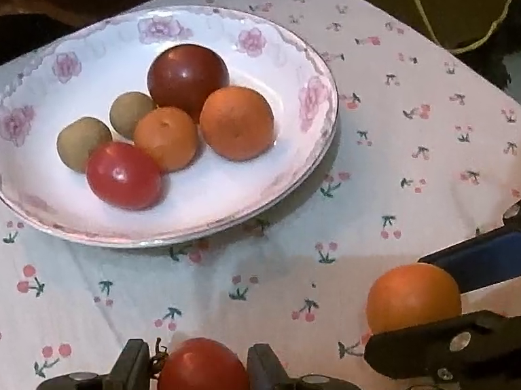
- Under the rule 'ignore the orange at <236, 115> unless it is the farther of it and the red tomato at <202, 385> from the lens', is the orange at <236, 115> ignored?
- No.
- If a robot asked for the item further right, in the camera's view, chose wrongly, which did it take, the small brownish-green round fruit at <85, 133> or the orange at <236, 115>?
- The small brownish-green round fruit.
- If a fog effect that thickens with distance were added to this image, which of the red tomato at <202, 385> or the small brownish-green round fruit at <85, 133> would stay more clearly visible?
- The red tomato.
- If the small brownish-green round fruit at <85, 133>'s image x-coordinate (increasing rightward) were mistakenly reported using the red tomato at <202, 385>'s, would the value be too large or too small?
- Too large.
- If the photo is rotated 90 degrees clockwise, which ends up farther right: the red tomato at <202, 385> or the small brownish-green round fruit at <85, 133>?
- The small brownish-green round fruit.
